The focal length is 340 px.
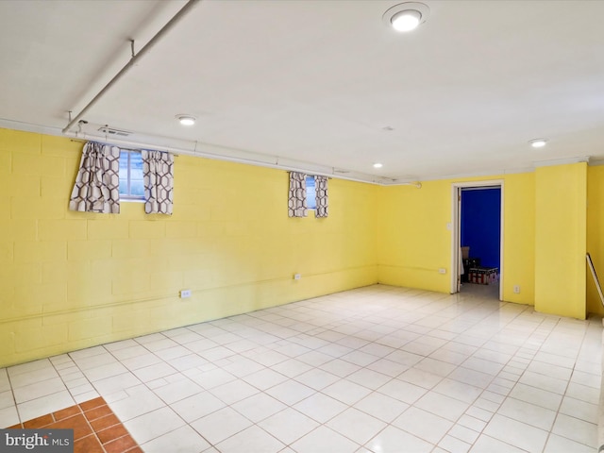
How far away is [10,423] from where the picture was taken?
2328mm

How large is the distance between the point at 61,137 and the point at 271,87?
253cm

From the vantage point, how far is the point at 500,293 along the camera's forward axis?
19.7 feet

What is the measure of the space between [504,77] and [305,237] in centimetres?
419

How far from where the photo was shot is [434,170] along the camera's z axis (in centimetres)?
607

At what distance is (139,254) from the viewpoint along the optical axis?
13.3 ft

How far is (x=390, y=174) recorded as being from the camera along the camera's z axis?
6.54 meters

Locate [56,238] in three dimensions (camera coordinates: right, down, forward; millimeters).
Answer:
(-2536, 122, 3471)

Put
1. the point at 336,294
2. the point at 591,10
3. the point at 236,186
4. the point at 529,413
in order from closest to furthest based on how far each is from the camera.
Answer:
the point at 591,10, the point at 529,413, the point at 236,186, the point at 336,294

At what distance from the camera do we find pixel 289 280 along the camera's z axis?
5758 mm

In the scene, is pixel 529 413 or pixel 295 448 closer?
pixel 295 448

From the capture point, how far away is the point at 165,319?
4297mm

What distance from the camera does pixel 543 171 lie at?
5.13m

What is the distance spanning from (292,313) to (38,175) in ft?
11.8

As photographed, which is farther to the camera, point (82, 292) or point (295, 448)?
point (82, 292)

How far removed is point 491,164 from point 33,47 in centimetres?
579

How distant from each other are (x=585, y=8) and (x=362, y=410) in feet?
8.84

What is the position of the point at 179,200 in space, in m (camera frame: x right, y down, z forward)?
(-1.59, -0.34, 4.39)

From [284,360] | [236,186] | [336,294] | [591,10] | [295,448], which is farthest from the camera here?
[336,294]

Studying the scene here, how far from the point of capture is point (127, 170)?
4.05 meters

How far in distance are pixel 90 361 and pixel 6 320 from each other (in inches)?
33.7

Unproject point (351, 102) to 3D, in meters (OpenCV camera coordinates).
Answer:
(0.40, -0.99, 2.69)

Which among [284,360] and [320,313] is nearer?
[284,360]
